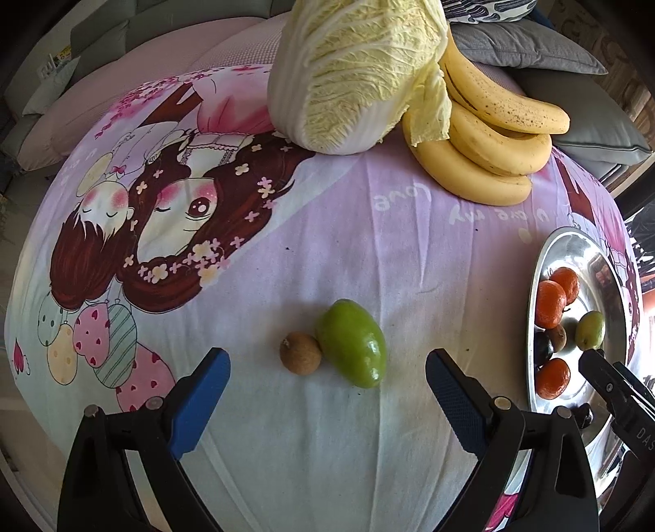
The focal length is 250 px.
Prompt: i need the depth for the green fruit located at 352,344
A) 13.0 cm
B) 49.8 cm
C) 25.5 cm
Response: A

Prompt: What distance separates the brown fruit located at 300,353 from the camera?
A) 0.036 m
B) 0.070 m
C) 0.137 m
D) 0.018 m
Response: C

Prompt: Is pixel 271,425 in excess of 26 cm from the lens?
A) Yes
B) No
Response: B

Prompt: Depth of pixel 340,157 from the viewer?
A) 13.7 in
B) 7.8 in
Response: B

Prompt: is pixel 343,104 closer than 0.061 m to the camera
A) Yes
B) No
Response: B

